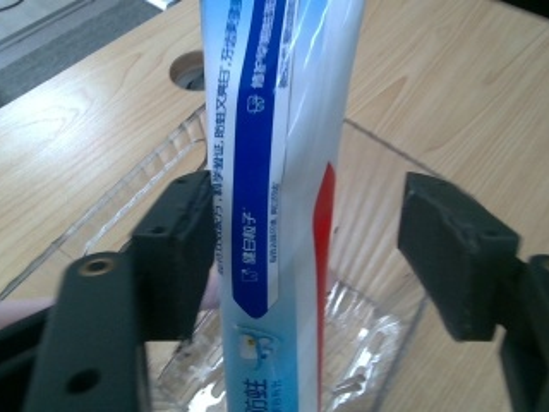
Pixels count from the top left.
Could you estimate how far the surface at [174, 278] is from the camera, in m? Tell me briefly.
The camera is separated from the surface at [174, 278] by 0.076 metres.

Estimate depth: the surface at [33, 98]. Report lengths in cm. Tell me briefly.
The camera is separated from the surface at [33, 98] by 28.5 centimetres.

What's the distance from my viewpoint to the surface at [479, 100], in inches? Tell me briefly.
Relative to the camera, the surface at [479, 100] sits at a depth of 11.0 inches.

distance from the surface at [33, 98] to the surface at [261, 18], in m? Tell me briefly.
As the crow flies, the surface at [33, 98] to the surface at [261, 18] is 0.271 metres.

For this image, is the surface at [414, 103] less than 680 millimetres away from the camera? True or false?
true

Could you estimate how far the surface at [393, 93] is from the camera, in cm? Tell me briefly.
From the lens, the surface at [393, 93] is about 28.4 centimetres away.

